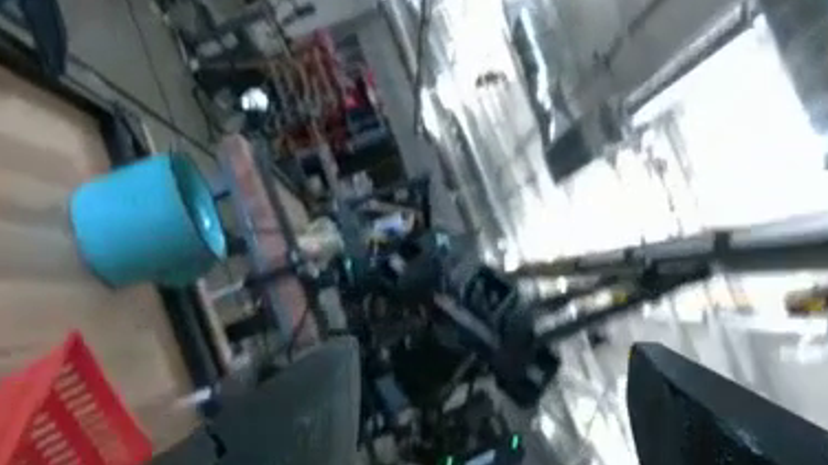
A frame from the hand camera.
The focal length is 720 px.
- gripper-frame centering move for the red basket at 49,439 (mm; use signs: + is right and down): -237, 185
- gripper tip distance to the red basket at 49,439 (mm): 393
